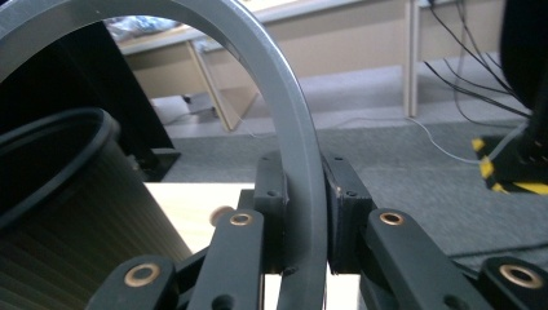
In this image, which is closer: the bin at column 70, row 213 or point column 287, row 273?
Point column 287, row 273 is the nearer one.
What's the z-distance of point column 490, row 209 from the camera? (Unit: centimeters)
About 105.9 centimeters from the camera.
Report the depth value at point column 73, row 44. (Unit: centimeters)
That's 135.3 centimeters.
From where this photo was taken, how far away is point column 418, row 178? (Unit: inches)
Somewhere near 49.7 inches.
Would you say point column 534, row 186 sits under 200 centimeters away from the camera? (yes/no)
Yes
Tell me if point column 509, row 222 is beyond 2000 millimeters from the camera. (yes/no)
No
